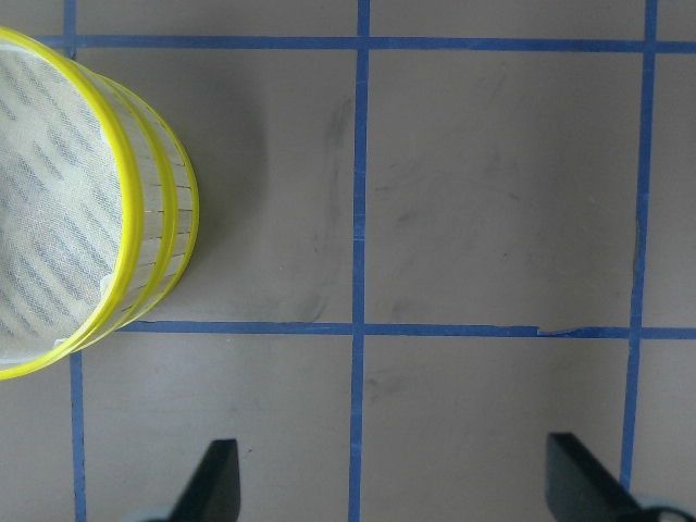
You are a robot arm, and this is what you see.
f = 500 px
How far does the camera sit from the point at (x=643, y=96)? 0.412 meters.
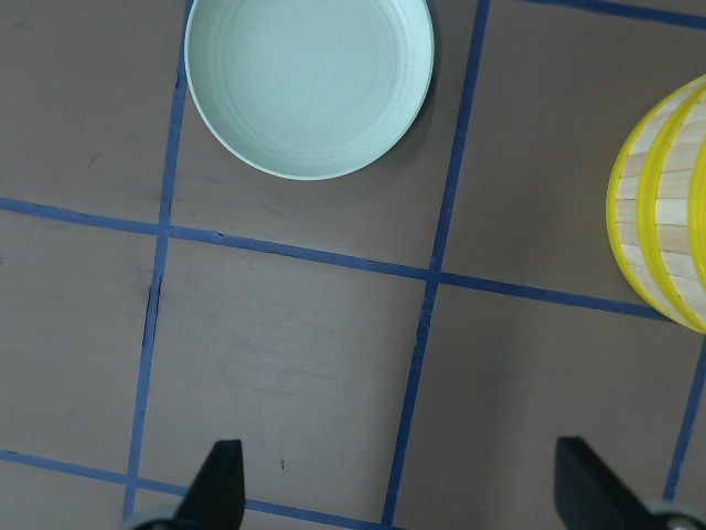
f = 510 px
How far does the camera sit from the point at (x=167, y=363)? 0.467 meters.
